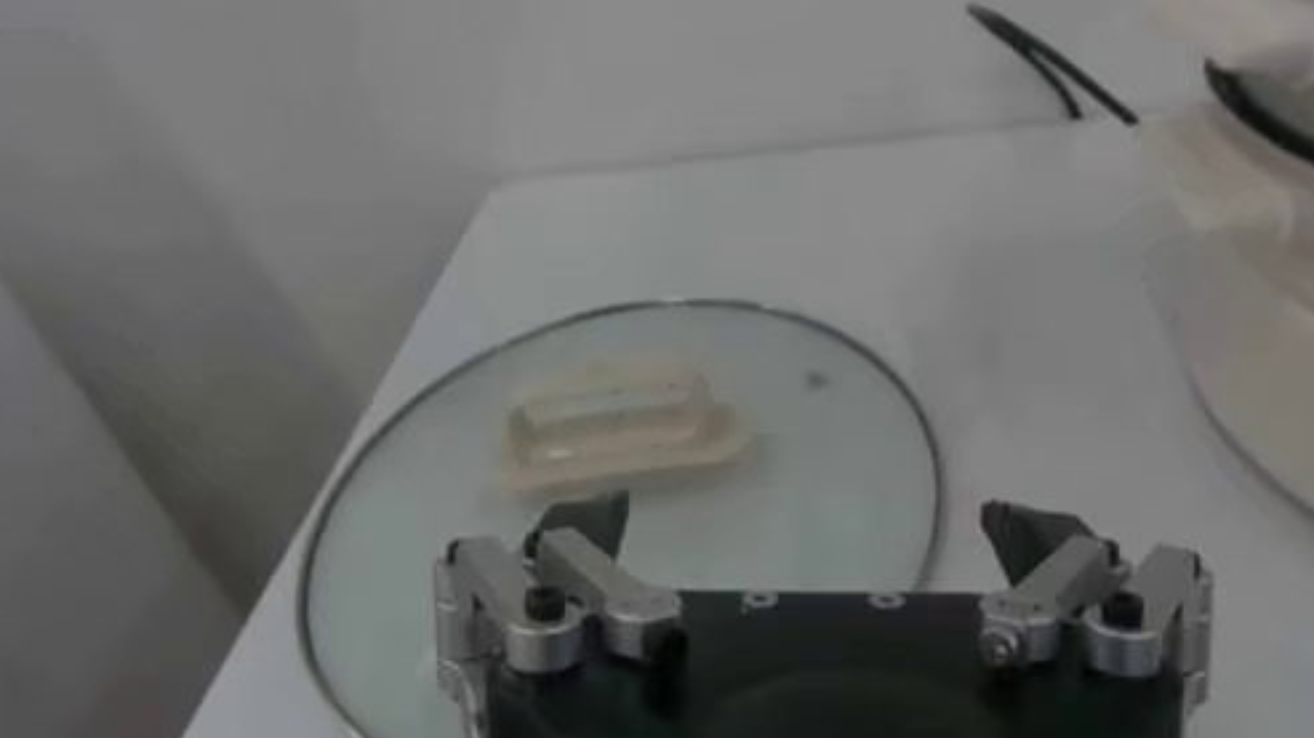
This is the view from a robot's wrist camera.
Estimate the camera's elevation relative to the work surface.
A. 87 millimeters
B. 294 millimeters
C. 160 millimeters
B.
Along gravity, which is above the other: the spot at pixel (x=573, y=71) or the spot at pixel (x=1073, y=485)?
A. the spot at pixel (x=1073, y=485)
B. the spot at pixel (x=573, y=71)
B.
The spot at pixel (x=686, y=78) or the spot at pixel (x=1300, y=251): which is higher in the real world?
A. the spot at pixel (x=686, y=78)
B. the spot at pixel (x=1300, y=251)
B.
